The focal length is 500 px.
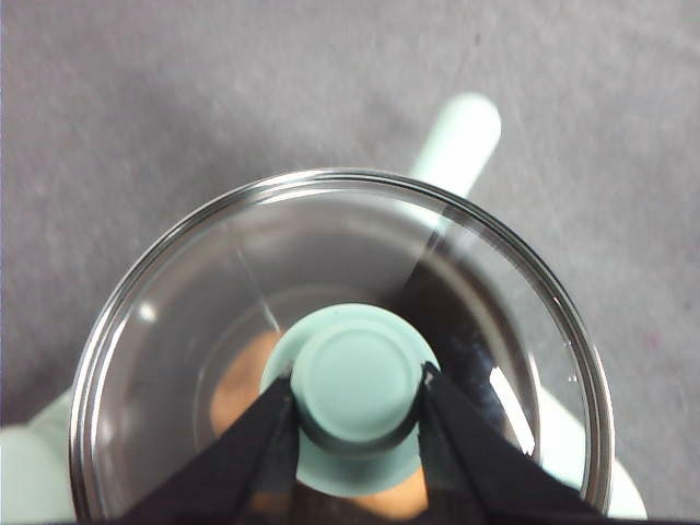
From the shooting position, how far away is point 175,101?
14.43 inches

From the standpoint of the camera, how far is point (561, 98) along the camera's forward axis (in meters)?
0.39

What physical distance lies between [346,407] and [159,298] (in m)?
0.09

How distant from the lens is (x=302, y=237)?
0.18 meters

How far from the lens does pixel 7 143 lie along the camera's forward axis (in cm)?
35.0

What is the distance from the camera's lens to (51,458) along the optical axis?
0.22m

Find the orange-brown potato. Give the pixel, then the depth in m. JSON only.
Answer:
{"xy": [238, 383], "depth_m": 0.178}

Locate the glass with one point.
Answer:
(329,242)

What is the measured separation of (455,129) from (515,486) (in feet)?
0.62

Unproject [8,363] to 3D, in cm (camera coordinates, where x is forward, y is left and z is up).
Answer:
(30.5, 21.4, -6.2)

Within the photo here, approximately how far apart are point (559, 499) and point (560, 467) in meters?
0.10

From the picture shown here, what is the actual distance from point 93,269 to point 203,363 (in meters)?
0.20

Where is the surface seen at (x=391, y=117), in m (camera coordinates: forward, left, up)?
(0.373, -0.025, 0.109)

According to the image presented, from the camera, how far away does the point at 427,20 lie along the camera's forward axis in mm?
402

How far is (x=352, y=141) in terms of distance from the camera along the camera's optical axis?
36.5 cm

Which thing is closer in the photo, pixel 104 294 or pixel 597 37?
pixel 104 294

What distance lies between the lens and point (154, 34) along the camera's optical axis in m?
0.38

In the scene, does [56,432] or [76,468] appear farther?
[56,432]

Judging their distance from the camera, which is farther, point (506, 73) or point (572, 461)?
point (506, 73)
